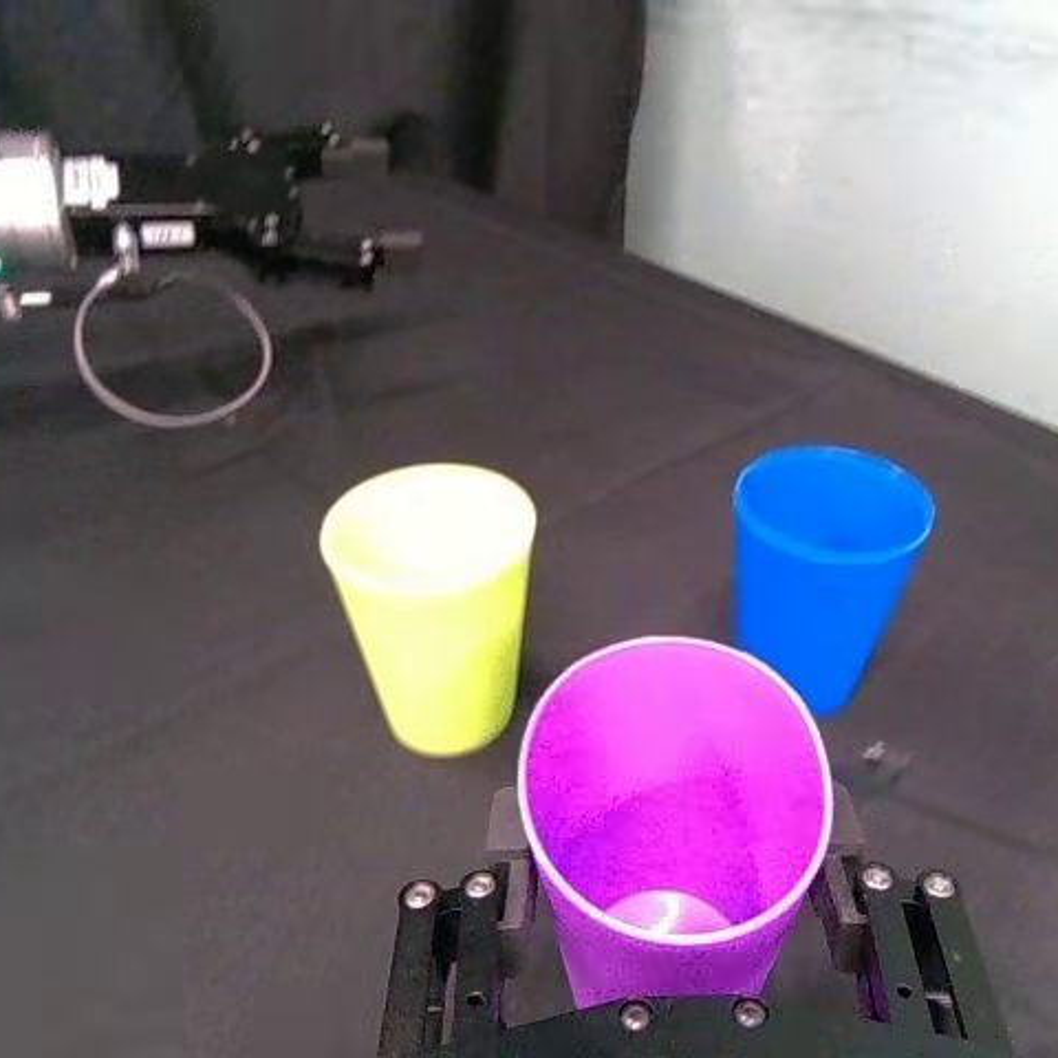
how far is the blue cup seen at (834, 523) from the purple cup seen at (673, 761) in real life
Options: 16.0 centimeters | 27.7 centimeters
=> 16.0 centimeters
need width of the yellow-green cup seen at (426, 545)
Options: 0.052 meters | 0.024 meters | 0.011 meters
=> 0.052 meters
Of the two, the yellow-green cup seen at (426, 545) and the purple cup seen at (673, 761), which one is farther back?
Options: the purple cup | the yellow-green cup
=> the yellow-green cup
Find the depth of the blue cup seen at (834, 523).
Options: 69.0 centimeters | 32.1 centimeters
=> 32.1 centimeters
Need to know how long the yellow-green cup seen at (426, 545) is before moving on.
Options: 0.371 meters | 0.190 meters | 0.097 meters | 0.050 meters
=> 0.097 meters
